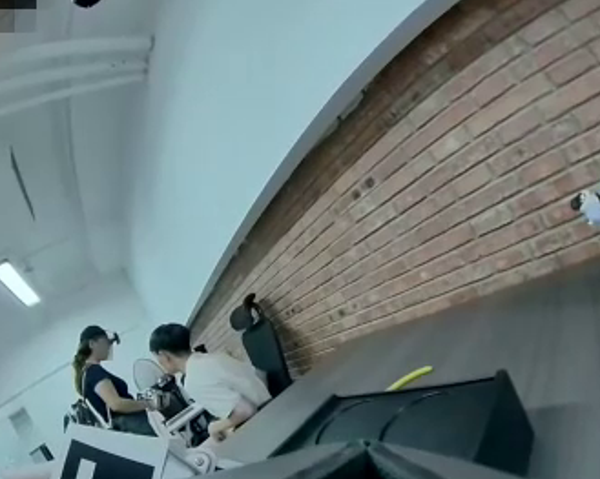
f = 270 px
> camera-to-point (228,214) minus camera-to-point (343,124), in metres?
Roughly 0.44 m.
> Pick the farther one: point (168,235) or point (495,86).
Point (168,235).
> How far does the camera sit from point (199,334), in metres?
Roughly 2.93 m.
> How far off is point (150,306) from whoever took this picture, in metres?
Roughly 3.69 m.
